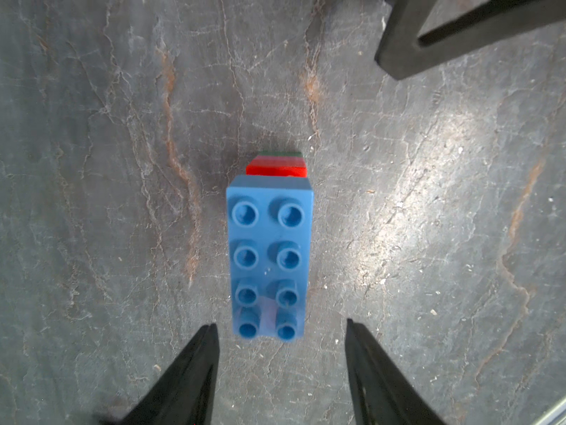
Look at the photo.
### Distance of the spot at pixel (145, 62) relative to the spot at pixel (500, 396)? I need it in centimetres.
Approx. 41.4 centimetres

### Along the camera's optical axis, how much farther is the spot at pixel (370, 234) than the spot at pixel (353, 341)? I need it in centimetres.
Approx. 10.6 centimetres

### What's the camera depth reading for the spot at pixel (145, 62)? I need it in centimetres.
Approx. 16.0 centimetres

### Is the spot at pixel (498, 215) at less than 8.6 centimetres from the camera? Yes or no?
No

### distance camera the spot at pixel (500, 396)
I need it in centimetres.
Approx. 24.0 centimetres

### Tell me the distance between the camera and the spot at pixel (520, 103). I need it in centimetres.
Approx. 15.9 centimetres

